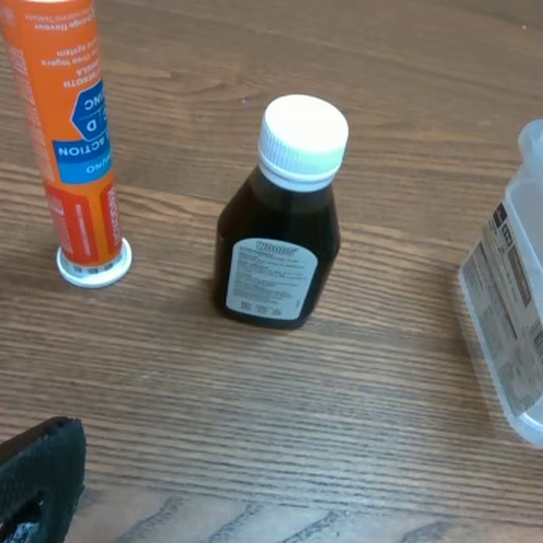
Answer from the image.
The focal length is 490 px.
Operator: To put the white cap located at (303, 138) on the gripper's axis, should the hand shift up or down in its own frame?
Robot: up
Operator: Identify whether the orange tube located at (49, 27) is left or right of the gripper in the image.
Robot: left
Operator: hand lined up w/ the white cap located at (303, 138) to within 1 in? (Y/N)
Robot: N
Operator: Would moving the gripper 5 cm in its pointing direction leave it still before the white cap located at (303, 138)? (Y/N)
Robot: Y
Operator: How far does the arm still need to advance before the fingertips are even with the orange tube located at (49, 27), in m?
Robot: 0.085
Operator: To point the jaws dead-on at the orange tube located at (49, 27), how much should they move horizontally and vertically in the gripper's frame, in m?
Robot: left 0.076, up 0.074
